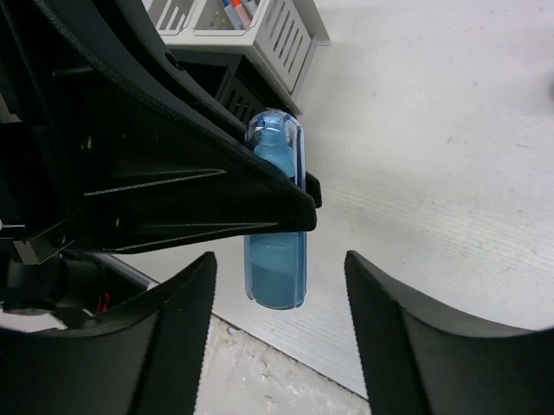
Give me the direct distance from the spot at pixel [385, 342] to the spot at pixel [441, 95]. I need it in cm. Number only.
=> 33.9
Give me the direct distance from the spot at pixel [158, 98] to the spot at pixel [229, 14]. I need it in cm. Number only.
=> 32.8
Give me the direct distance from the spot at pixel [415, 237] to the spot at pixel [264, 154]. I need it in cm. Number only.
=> 26.1
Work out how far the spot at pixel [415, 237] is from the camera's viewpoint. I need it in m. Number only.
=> 0.336
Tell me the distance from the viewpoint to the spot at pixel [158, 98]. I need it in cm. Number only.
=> 10.3
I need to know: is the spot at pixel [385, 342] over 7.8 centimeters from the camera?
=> yes
